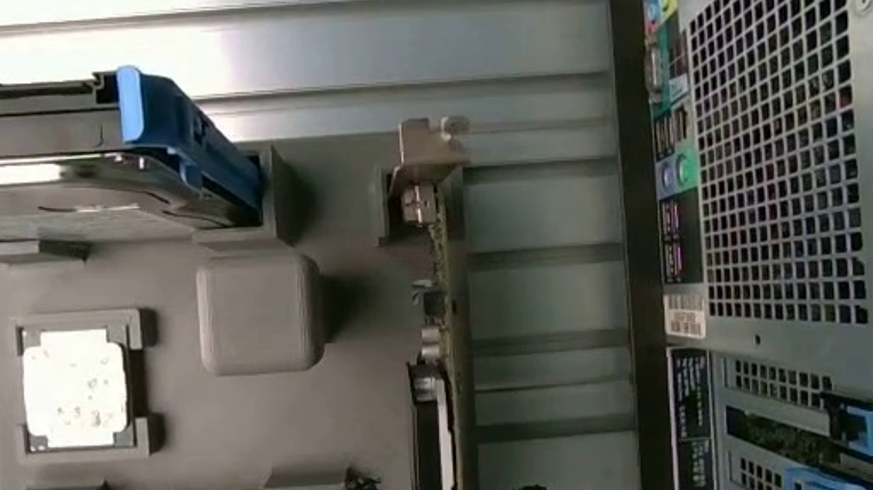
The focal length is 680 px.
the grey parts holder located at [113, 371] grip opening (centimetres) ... 4.9
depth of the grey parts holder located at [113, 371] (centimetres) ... 28.7
